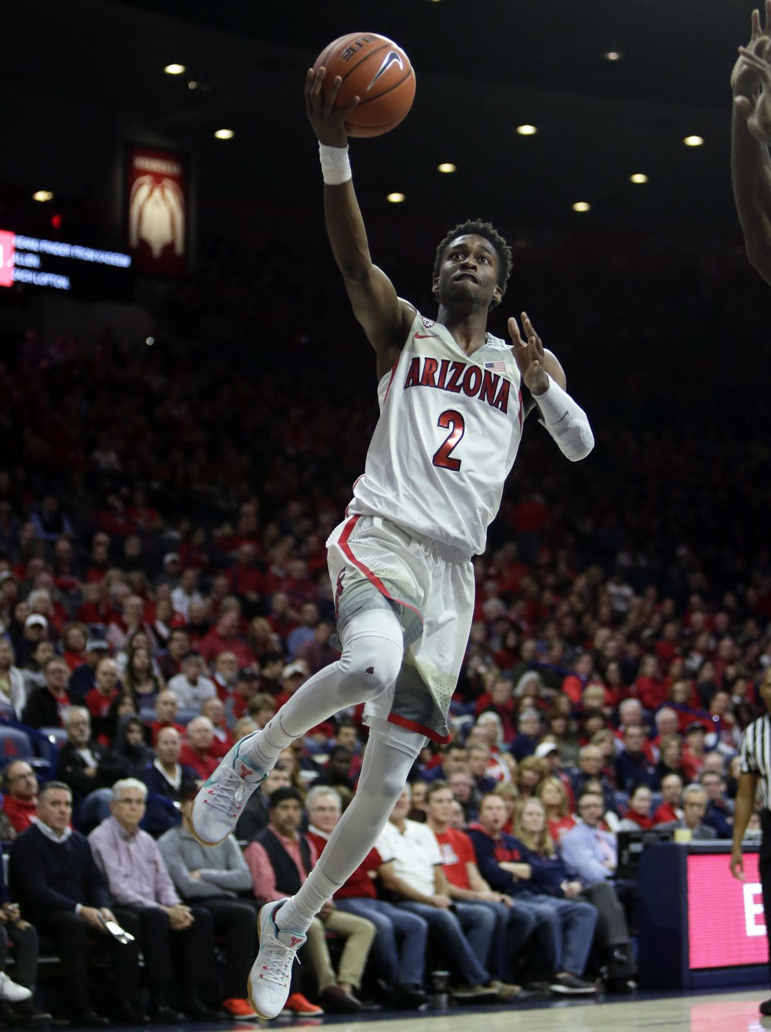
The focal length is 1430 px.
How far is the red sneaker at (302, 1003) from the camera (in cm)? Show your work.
Edge pixels: (288, 997), (323, 1014)
Real size across the view ≈ 22.2 cm
Size in the image = √((323 - 288)² + (1014 - 997)²) = 39 px
Distance from the camera = focal length · real size / size in the image = 1430 · 22.2 / 39 = 814.0 cm
